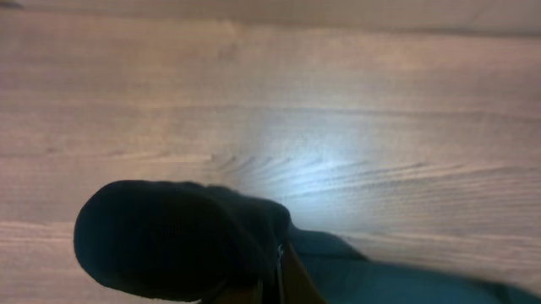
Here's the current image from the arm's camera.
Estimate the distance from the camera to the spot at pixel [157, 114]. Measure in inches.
Roughly 18.6 inches
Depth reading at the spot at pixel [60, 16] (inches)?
Roughly 19.4 inches
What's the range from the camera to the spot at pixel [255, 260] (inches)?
Roughly 2.9 inches
